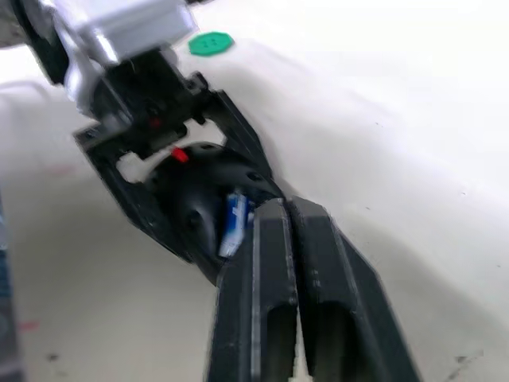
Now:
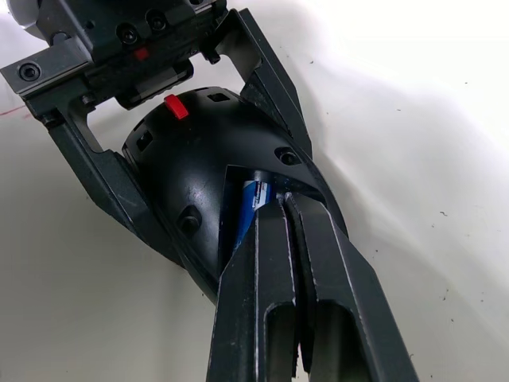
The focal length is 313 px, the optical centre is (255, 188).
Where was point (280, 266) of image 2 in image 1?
on the gripper
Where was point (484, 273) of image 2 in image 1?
[391, 259]
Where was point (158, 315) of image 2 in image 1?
[177, 309]
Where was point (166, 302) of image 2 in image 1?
[182, 300]
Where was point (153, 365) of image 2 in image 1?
[175, 342]
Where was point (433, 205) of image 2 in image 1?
[356, 221]
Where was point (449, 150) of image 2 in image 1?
[365, 187]
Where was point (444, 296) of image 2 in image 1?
hidden
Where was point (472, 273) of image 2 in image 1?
[384, 260]
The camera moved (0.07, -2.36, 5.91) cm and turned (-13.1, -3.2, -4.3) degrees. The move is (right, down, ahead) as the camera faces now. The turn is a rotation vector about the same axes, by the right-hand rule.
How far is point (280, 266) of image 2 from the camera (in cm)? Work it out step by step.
In image 1: it moves with the camera, so can't triangulate
Depth by eye ≈ 6.3 cm
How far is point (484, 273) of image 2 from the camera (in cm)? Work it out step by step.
In image 1: (391, 259)
Lens distortion: too large to triangulate
Depth by eye ≈ 10.6 cm
